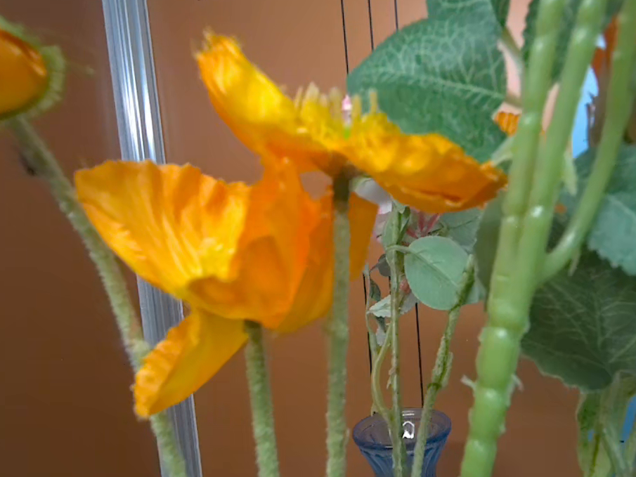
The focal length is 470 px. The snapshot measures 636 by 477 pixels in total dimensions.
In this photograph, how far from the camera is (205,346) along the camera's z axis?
0.361 ft

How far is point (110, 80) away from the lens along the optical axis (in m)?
0.80

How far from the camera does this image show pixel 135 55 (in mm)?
805

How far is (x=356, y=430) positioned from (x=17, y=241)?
474 mm

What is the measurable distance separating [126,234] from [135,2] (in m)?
0.80

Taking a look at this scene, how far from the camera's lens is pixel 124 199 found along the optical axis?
0.365 feet

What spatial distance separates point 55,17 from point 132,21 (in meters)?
0.10

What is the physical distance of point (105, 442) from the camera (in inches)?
28.48

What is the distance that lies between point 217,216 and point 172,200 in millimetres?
10

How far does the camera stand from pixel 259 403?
11.0cm

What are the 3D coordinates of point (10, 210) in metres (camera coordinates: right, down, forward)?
(-0.355, -0.024, 0.664)

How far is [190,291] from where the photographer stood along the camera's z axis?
0.335 feet

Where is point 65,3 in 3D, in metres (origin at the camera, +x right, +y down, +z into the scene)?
(-0.320, -0.285, 0.752)

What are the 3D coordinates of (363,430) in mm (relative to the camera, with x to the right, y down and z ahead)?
(47, 182, 462)

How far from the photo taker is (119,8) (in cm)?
80.1

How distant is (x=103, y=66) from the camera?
2.597ft

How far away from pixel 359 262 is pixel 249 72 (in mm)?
45
